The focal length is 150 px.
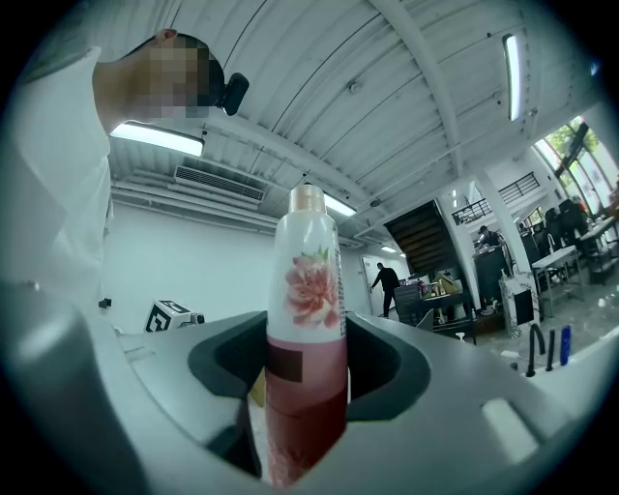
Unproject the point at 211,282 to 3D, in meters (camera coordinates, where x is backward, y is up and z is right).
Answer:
(-1.986, -0.605, -1.550)

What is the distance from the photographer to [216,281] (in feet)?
6.68

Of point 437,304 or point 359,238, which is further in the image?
point 359,238

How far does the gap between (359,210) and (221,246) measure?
9.365ft

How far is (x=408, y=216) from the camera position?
10.762 ft

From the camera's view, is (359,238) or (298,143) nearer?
(298,143)

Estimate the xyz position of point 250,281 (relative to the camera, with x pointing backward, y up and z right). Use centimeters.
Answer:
(-238.7, -65.6, -105.3)

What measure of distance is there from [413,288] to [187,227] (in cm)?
428.9

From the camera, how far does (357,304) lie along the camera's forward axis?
3935 mm

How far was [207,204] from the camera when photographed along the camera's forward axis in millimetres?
1842

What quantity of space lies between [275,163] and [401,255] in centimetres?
589.8

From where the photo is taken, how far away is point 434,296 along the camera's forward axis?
6.706 feet

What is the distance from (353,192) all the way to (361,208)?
862mm

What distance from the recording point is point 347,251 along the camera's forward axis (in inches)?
174.29

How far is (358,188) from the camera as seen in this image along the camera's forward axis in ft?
7.66

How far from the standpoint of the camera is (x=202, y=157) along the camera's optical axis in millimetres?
1475

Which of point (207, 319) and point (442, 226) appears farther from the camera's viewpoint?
point (442, 226)
